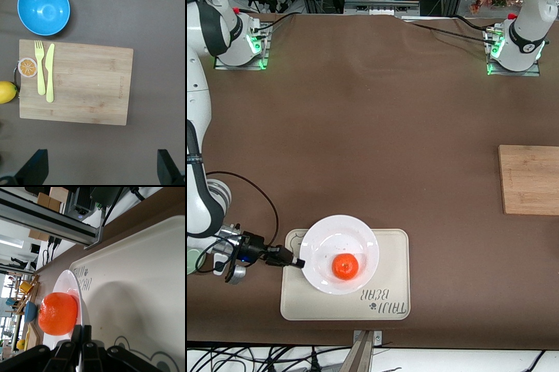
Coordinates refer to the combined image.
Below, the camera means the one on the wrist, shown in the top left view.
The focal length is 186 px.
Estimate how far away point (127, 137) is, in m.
0.599
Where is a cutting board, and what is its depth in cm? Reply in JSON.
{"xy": [84, 84], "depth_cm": 55.4}
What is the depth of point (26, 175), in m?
0.114
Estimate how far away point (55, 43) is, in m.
0.531
